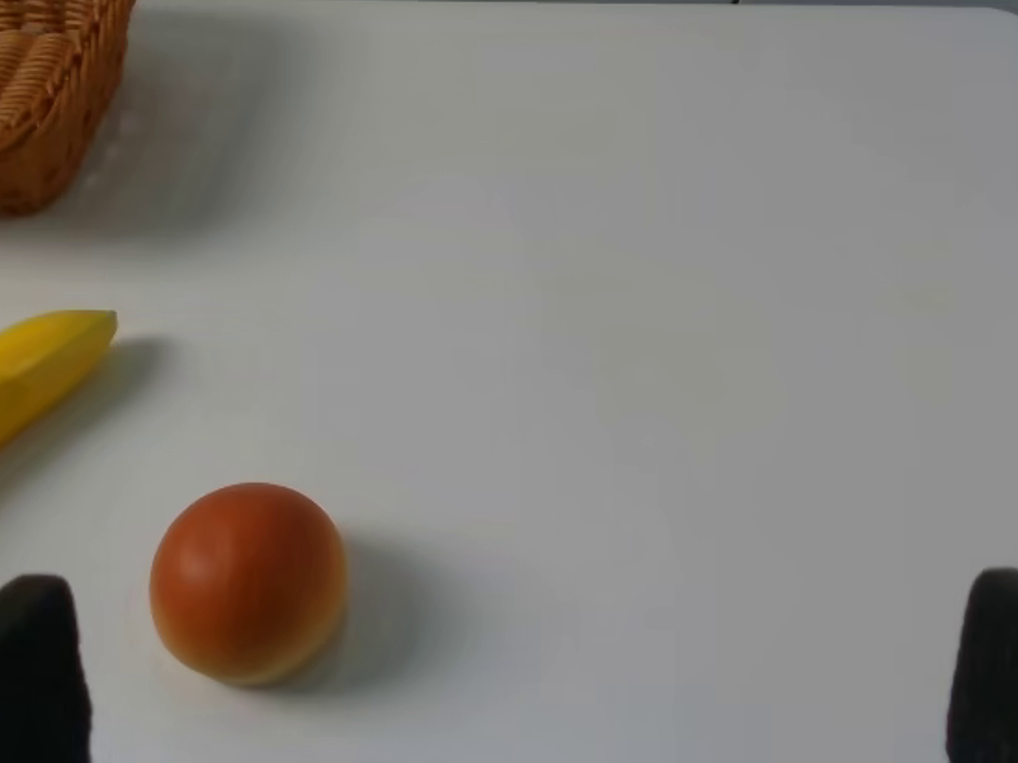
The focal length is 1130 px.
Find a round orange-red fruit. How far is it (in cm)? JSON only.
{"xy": [249, 581], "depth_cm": 34.8}
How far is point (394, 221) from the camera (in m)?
0.527
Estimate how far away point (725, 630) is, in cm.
39.6
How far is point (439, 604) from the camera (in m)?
0.402
